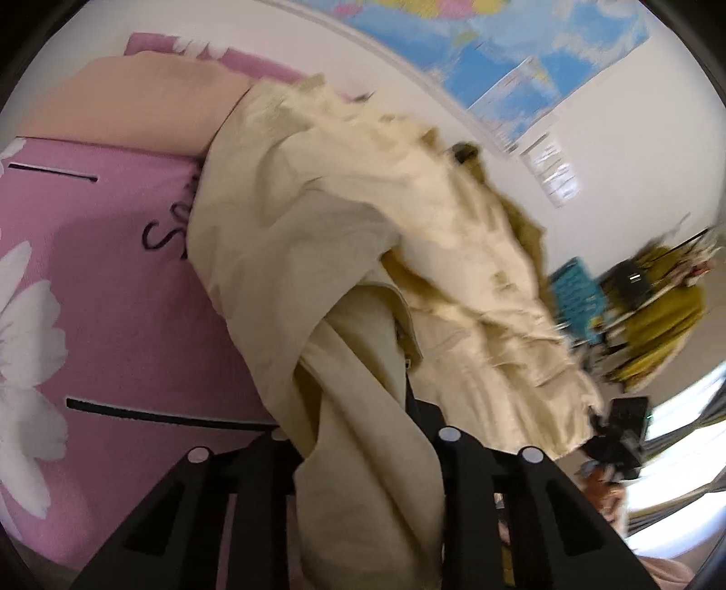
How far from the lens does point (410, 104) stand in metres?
0.386

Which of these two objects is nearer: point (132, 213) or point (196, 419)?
point (196, 419)

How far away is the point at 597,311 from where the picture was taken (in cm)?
73.0

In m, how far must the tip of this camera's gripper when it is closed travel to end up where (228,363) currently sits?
0.073

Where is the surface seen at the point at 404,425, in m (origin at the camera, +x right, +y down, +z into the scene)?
(0.012, 0.032, 0.072)

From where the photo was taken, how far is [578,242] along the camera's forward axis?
0.728 meters

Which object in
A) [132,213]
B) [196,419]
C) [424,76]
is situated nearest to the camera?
[196,419]

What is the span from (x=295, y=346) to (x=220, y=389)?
0.080 metres

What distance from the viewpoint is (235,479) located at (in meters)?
0.064

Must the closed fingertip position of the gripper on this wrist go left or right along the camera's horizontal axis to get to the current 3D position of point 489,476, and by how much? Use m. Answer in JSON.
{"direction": "right", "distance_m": 0.033}

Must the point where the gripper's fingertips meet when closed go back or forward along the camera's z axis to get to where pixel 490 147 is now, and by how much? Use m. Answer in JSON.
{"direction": "forward", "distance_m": 0.331}

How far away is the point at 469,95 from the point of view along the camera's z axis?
0.363 meters

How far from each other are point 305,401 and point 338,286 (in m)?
0.037

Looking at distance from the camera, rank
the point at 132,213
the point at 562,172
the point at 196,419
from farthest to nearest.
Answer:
1. the point at 562,172
2. the point at 132,213
3. the point at 196,419

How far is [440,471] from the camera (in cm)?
6.5

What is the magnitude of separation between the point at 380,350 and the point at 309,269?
0.115ft

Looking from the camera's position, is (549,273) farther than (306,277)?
Yes

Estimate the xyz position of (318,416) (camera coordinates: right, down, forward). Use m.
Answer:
(-0.014, 0.032, 0.080)

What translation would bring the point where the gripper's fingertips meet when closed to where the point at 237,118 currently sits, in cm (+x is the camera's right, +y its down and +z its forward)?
(-9.9, -18.5, 3.4)

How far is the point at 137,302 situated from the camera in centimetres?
11.7

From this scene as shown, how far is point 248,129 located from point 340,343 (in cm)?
18.2

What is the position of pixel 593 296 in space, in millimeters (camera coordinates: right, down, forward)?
(827, -49, 744)

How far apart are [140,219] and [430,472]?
0.209 meters

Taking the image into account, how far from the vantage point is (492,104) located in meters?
0.373

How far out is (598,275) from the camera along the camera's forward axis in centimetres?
91.5

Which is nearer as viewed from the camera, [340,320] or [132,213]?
[340,320]

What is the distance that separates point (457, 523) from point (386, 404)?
0.039 m
